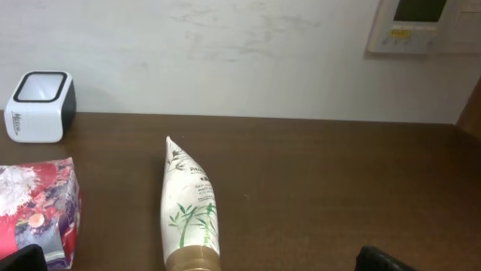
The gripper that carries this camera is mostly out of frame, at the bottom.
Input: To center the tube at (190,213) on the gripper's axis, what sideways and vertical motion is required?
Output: 0.3 in to the left, 4.1 in down
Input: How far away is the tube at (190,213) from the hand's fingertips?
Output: 7.7 in
